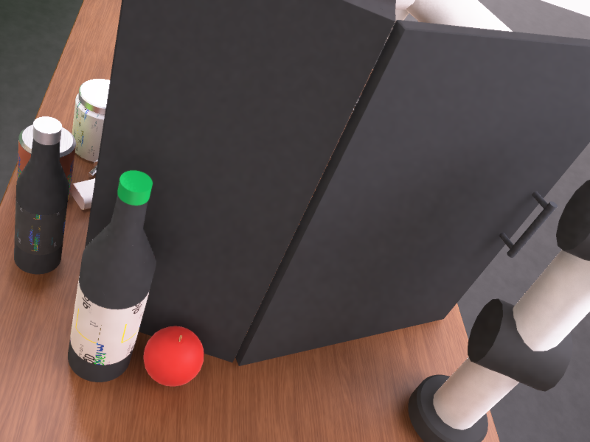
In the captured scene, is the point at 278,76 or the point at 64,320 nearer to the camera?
the point at 278,76

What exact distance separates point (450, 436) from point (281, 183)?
44.1cm

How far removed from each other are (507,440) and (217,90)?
1.800 m

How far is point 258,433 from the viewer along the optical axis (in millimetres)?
771

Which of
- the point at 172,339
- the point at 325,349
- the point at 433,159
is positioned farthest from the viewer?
the point at 325,349

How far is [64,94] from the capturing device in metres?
1.106

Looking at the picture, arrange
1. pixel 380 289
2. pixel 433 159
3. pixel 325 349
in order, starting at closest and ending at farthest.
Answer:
pixel 433 159 → pixel 380 289 → pixel 325 349

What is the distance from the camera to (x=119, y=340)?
2.286ft

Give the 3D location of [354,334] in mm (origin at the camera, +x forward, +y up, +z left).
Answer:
(910, -168, -88)

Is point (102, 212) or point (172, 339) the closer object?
point (102, 212)

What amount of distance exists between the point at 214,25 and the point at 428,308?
1.952 feet

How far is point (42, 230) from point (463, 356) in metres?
0.651

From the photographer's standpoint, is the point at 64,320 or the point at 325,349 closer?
the point at 64,320

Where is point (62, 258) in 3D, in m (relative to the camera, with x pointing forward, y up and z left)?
(0.858, -0.052, 0.324)

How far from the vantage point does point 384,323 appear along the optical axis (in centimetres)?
92.7

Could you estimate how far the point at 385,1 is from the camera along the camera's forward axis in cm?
51.8

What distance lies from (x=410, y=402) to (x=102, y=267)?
0.481 m

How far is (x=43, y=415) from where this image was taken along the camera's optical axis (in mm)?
700

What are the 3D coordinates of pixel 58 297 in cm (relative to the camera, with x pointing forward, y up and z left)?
(81.3, -10.1, 31.2)

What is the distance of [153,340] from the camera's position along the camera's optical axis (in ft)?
2.457

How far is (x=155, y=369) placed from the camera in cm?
73.7

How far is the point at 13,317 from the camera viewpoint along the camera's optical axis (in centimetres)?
77.2

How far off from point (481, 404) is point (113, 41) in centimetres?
99.2
